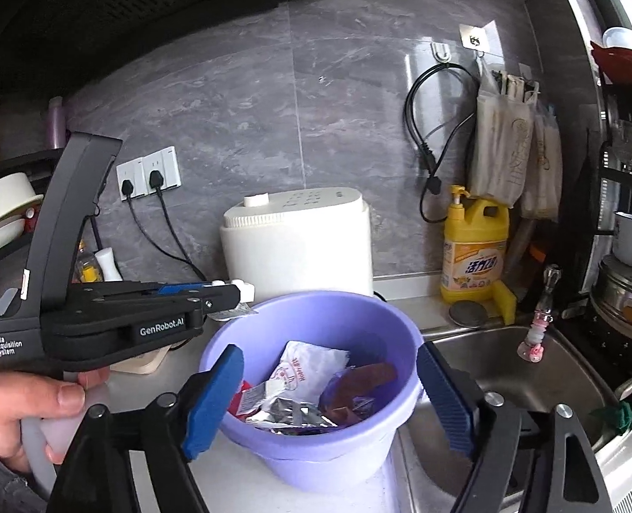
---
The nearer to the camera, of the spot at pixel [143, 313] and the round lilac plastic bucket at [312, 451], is the spot at pixel [143, 313].
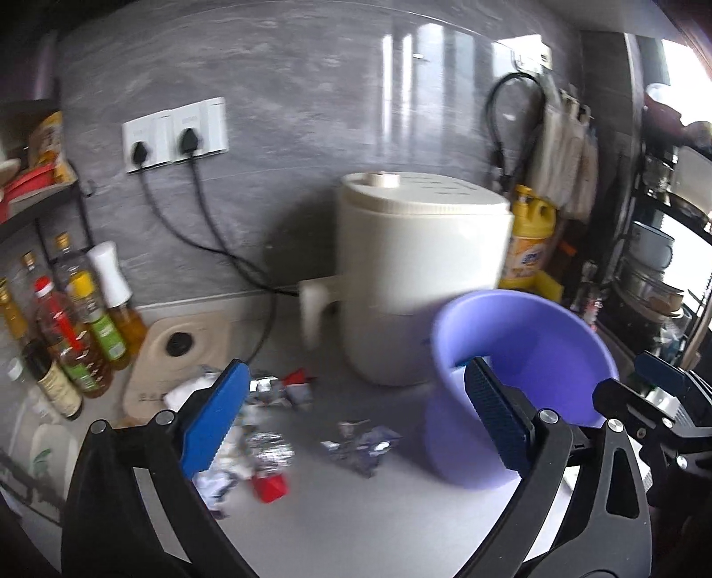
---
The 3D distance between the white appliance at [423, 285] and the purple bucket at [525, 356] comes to 17.2 cm.
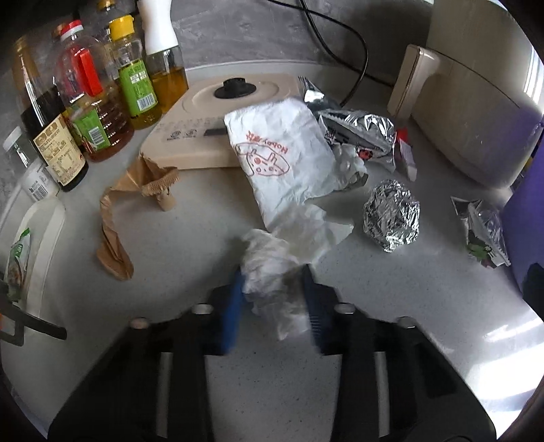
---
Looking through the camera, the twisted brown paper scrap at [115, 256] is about 12.6 cm away.
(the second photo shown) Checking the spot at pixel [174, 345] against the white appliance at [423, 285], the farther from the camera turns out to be the spot at pixel [174, 345].
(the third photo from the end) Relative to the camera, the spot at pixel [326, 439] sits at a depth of 13.3 cm.
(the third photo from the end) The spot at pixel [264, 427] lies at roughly 16.8 cm from the camera.
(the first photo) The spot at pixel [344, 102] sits 44.9 cm from the camera.
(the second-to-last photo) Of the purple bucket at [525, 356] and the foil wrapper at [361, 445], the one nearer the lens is the foil wrapper.
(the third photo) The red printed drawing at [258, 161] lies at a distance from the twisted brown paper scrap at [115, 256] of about 13.2 cm.
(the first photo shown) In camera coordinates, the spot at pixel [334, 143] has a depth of 47.9 cm.
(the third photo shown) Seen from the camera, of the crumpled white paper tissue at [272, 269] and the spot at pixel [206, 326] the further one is the crumpled white paper tissue at [272, 269].
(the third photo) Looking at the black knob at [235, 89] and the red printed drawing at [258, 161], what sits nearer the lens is the red printed drawing.
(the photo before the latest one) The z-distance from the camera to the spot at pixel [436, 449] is 23.9 cm.
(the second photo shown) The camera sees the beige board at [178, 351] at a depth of 36.1 cm.
